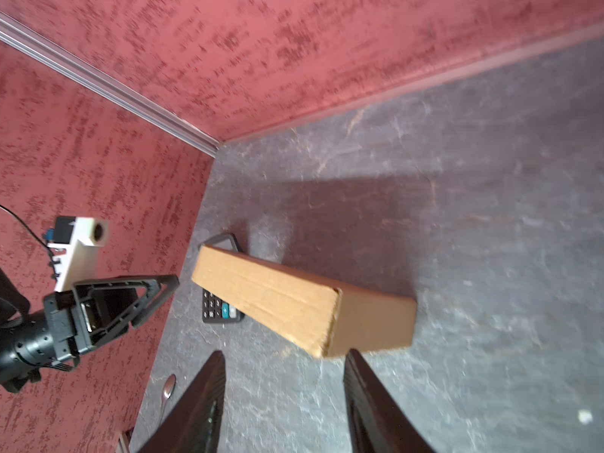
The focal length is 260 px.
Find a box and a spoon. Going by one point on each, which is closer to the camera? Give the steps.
Box: at (334, 316), depth: about 16.3 cm
Spoon: at (170, 381), depth: about 53.3 cm
Comparison: 16.3 < 53.3
Closer: box
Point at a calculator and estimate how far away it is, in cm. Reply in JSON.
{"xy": [218, 312], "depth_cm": 45.8}
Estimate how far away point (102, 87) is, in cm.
55.6
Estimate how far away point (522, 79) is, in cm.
24.5
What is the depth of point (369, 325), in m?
0.19
